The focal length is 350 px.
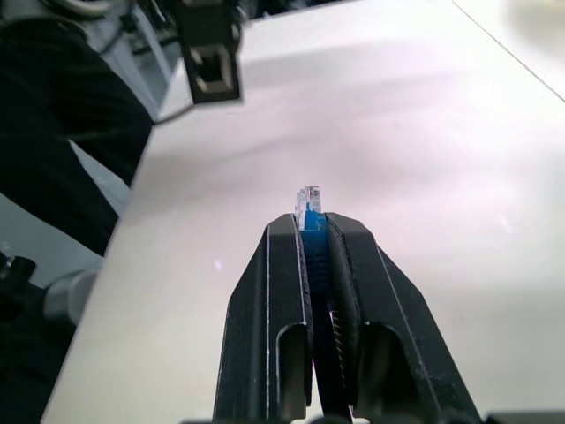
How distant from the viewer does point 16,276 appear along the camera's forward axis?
1.635 feet

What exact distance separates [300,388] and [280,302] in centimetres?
1.5

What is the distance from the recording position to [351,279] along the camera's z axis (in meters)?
0.07

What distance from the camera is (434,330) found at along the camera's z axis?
6.1 cm

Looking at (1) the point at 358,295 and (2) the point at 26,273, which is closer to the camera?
(1) the point at 358,295

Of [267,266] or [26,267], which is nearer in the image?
[267,266]

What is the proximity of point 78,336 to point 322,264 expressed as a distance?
0.21 m

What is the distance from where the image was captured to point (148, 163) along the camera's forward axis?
13.54 inches

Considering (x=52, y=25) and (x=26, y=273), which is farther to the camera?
(x=26, y=273)

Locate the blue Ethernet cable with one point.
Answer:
[309, 213]

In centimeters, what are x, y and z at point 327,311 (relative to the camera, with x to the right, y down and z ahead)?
(1.0, 2.1, 7.3)

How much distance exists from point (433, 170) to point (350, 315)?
0.22m

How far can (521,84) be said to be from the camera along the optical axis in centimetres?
30.1

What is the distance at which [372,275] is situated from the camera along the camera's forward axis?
0.07 m

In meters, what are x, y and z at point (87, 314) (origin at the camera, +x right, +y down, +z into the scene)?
(-0.130, 0.070, 0.237)

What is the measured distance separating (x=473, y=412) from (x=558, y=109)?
0.30 meters

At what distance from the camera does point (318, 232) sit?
86 mm

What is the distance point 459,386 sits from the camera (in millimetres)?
56
